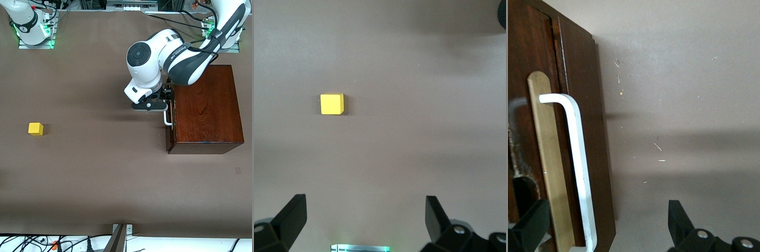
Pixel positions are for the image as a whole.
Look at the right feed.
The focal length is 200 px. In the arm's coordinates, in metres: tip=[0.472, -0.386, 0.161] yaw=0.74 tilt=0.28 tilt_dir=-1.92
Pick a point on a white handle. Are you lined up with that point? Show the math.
White handle: at (578, 168)
Where the gripper would land: (641, 144)
Gap right in the image ≈ -0.033 m
Gap up in the image ≈ 0.022 m (measured in the arm's xy plane; from this camera angle, the point appears below the landing spot)
Image right, in the arm's axes = (cos(yaw), sin(yaw)) = (cos(0.74), sin(0.74)) = (0.738, 0.674)
Image up, in the arm's axes = (-sin(yaw), cos(yaw)) = (-0.674, 0.738)
Move = gap right × image right + gap up × image up = -0.033 × (0.738, 0.674) + 0.022 × (-0.674, 0.738) = (-0.039, -0.006) m
Target = tip + move = (0.472, -0.386) + (-0.039, -0.006) = (0.433, -0.392) m
Length of the move = √((-0.039)² + (-0.006)²) = 0.039 m
Lined up (within 0.02 m)? 0.039 ≥ 0.02, so no
